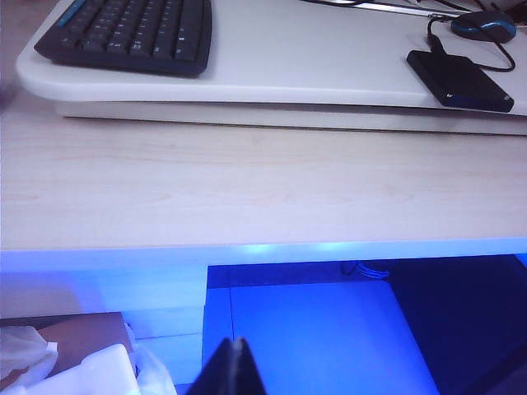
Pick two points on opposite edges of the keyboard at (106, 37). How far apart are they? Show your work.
Actual size ≈ 15.4 cm
Edge pixels: (41, 37), (210, 37)
Size in pixels = 210 - 41 = 169 px
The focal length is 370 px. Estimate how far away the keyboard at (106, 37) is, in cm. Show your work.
Depth = focal length * actual size / size in pixels = 370 * 15.4 / 169 = 33.7 cm
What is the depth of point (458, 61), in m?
0.439
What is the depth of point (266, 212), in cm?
31.5
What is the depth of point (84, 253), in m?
0.266
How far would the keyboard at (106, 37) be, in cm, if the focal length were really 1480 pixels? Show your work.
Depth = focal length * actual size / size in pixels = 1480 * 15.4 / 169 = 134.9 cm
